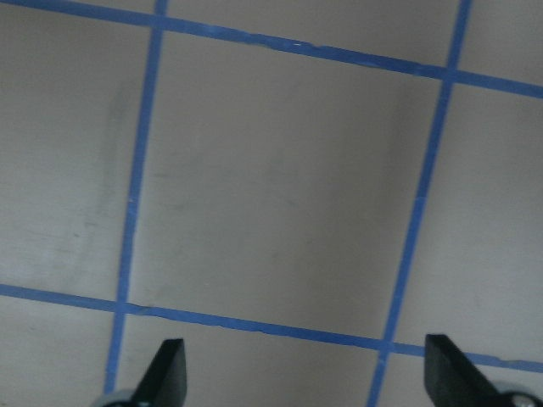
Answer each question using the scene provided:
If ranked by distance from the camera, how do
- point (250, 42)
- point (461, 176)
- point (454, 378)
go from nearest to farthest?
point (454, 378) < point (250, 42) < point (461, 176)

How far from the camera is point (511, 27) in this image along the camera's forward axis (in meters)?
0.316

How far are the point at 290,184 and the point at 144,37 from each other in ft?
0.538

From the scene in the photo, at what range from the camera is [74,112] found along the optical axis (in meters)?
0.317

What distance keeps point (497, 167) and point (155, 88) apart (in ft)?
0.955

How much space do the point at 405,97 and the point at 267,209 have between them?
0.146m

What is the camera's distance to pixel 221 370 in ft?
1.165

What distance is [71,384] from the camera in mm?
353

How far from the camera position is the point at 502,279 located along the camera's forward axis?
349 mm

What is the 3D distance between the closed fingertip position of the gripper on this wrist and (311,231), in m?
0.182

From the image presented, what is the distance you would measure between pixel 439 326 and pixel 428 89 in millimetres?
208

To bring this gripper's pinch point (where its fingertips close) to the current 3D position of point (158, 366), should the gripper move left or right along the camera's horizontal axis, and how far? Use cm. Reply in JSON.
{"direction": "left", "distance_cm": 4.8}

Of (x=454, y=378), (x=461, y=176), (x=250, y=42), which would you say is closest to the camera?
(x=454, y=378)

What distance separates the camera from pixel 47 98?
315 mm

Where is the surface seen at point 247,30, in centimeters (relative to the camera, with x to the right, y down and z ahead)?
(-2.0, -13.6, 31.1)

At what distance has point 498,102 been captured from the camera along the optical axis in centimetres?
32.5

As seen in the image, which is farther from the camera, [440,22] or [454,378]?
[440,22]

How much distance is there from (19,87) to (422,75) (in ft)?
1.063

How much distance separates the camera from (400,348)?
0.357 meters

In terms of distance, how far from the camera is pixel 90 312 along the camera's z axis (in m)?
0.343

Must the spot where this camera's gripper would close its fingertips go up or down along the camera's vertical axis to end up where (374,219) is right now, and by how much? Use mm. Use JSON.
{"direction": "up", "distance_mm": 44}

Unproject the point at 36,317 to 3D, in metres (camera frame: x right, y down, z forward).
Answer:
(-0.207, 0.100, 0.343)

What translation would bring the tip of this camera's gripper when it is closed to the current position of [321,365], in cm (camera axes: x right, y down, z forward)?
(3.1, 8.9, 19.7)

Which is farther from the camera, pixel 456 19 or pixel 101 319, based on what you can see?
pixel 101 319

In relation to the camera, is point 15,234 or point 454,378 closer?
point 454,378

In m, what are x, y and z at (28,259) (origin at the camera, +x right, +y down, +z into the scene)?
(-0.208, 0.047, 0.334)

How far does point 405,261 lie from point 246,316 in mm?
147
